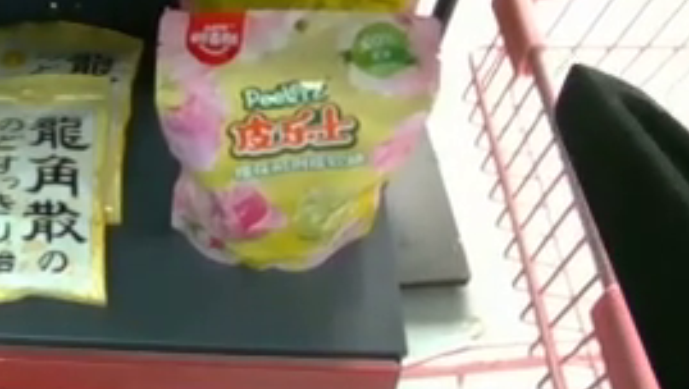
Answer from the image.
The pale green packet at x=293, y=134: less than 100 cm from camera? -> Yes
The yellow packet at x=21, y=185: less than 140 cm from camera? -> Yes
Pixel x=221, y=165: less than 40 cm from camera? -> No
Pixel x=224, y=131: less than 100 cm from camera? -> Yes
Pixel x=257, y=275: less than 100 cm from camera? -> Yes
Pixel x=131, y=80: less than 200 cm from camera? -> Yes
